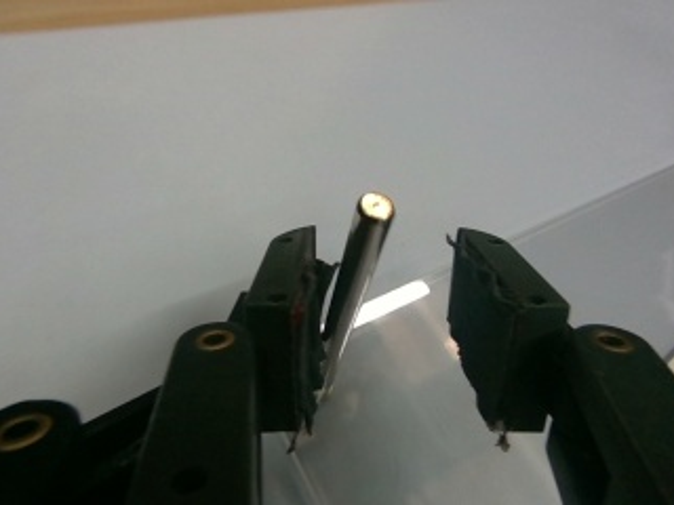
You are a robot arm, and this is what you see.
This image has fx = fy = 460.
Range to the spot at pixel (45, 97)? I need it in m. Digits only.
0.166

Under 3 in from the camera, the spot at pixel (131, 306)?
No

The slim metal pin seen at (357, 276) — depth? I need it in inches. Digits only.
3.5

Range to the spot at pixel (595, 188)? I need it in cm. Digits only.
19.7

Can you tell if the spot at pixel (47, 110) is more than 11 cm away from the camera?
Yes

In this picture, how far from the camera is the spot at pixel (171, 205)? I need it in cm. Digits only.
14.8

